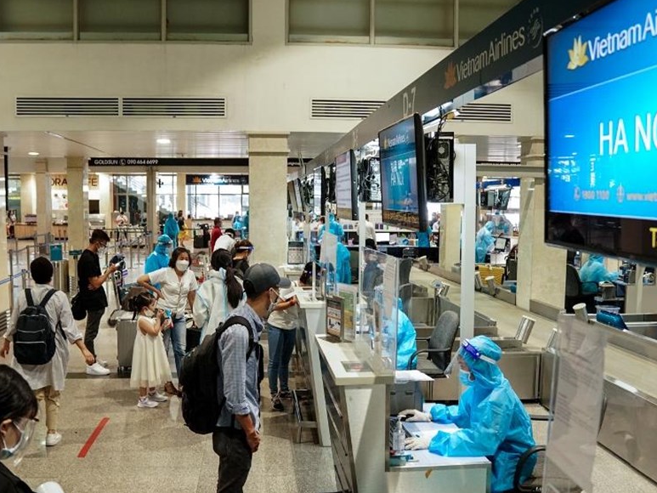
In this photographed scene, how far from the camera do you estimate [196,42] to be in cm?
1007

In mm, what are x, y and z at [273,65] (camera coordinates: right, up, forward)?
(-804, 2618, 10145)

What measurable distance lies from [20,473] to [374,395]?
3255mm

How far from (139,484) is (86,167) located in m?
12.9

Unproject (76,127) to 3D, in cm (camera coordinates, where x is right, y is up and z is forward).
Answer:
(-363, 171, 999)

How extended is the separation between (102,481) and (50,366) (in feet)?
3.53

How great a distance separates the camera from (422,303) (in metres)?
10.7

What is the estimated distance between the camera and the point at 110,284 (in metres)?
16.2

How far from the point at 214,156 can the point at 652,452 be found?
13994 millimetres

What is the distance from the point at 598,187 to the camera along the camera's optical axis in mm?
2061

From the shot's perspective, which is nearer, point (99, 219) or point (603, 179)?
point (603, 179)

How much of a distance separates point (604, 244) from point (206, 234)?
2165 centimetres

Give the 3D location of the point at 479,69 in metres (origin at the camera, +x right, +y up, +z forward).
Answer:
(0.83, 0.98, 3.91)

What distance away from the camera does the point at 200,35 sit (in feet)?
33.5

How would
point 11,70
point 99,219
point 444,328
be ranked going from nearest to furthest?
point 444,328 → point 11,70 → point 99,219

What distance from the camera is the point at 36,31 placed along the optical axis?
10.1 meters

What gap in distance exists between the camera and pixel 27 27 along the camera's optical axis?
10.1 m

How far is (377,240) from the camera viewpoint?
774 inches

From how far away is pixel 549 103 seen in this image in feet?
7.72

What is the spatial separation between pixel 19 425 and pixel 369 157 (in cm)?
539

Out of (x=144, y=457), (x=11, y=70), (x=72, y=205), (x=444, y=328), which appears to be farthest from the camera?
(x=72, y=205)

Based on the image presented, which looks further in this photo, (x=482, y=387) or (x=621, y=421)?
(x=621, y=421)

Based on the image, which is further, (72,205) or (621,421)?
(72,205)
